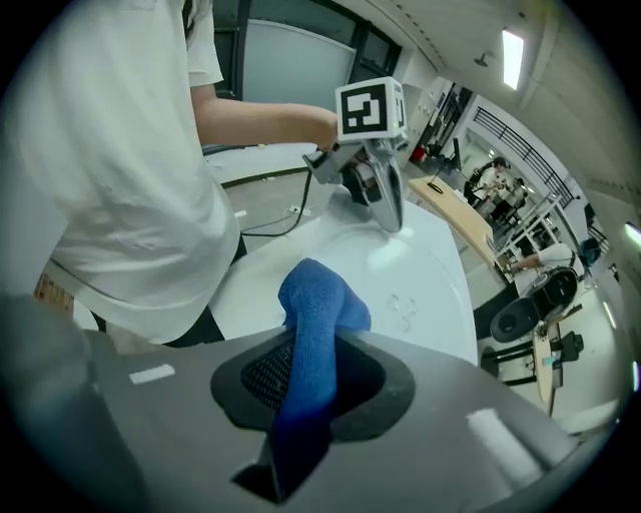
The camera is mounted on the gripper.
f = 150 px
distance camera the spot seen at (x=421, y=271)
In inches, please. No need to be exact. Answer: Somewhere near 8 inches.
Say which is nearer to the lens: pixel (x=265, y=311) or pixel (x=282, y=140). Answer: That would be pixel (x=282, y=140).
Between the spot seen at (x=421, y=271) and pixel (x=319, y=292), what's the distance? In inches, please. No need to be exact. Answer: Approximately 8 inches.
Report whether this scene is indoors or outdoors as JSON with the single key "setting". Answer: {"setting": "indoors"}
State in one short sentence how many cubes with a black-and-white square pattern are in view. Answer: There is one patterned cube in view.
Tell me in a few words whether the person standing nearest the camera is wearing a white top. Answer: Yes, a white top.
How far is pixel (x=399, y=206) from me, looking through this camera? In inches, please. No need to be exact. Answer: The camera is 8 inches from pixel (x=399, y=206).
